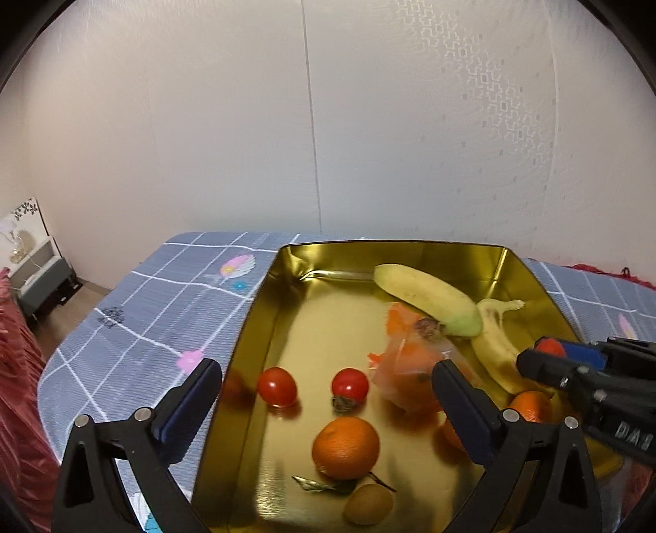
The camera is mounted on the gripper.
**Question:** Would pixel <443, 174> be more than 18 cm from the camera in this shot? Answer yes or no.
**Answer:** Yes

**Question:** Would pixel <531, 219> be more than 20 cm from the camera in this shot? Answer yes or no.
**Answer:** Yes

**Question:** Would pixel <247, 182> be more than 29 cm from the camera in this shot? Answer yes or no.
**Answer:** Yes

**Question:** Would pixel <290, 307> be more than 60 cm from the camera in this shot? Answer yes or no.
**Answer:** No

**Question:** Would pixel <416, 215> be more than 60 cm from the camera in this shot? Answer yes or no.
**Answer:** No

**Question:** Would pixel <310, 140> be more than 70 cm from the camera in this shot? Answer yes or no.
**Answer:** No

